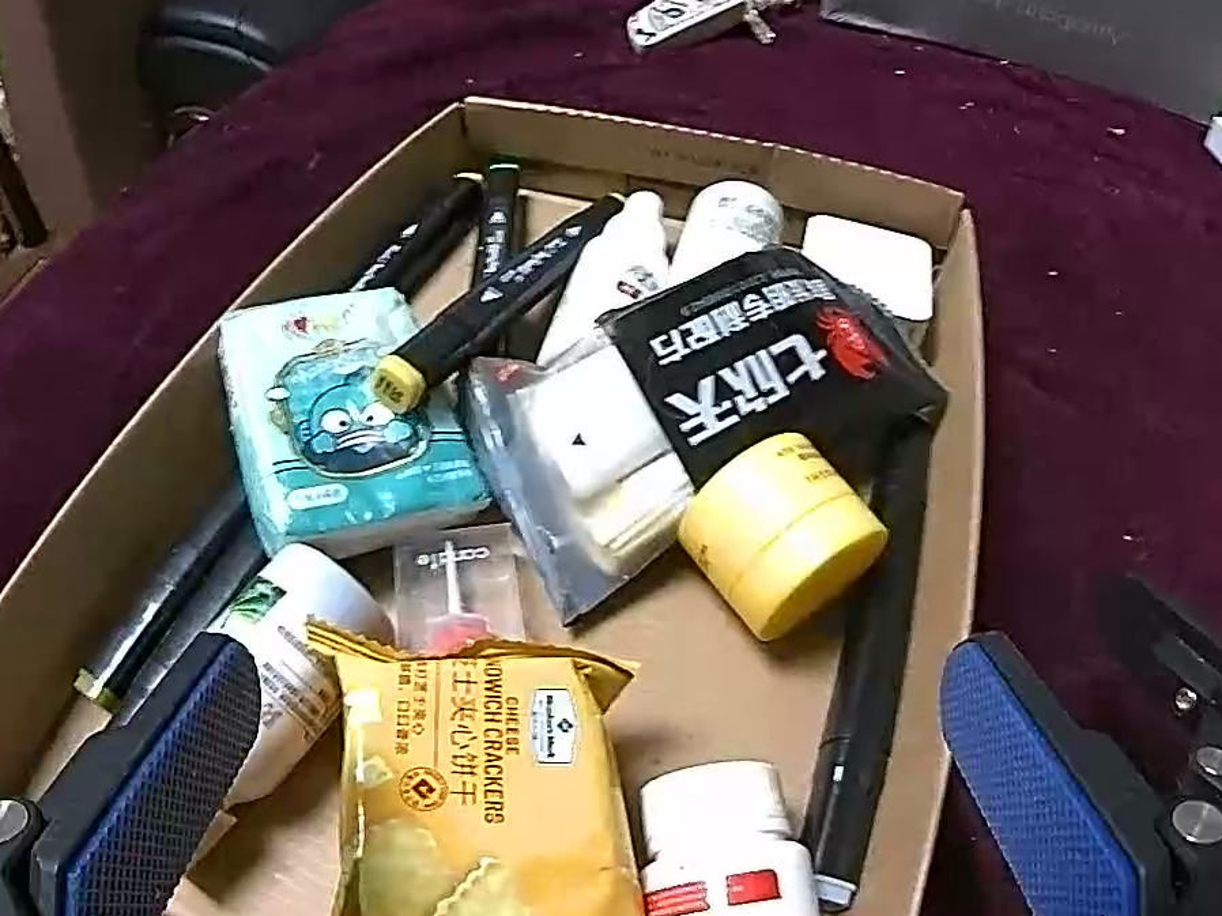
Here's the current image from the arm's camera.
Suppose a laser rangefinder on the camera measures both. Which reflection returns later, the black crab-print pouch seen at column 766, row 361 or the yellow cracker packet seen at column 474, row 837?
The black crab-print pouch.
If a robot sorting these two by position mixed up its rule and ordered them left-to-right instead of right-to-left, which comes first, the yellow jar seen at column 780, row 531 or the teal tissue pack seen at column 351, row 429?
The teal tissue pack.
Assuming the yellow cracker packet seen at column 474, row 837 and the black crab-print pouch seen at column 766, row 361 were identical in real size, which would cover more pixels, the black crab-print pouch seen at column 766, row 361 or the yellow cracker packet seen at column 474, row 837?
The yellow cracker packet.
If someone looked at this image through the back of the sheet, on which side of the black crab-print pouch seen at column 766, row 361 would they see the teal tissue pack seen at column 351, row 429, right or left?
Right.
If this image were rotated 180 degrees, on which side of the black crab-print pouch seen at column 766, row 361 would the yellow cracker packet seen at column 474, row 837 be, right or left?
Right.
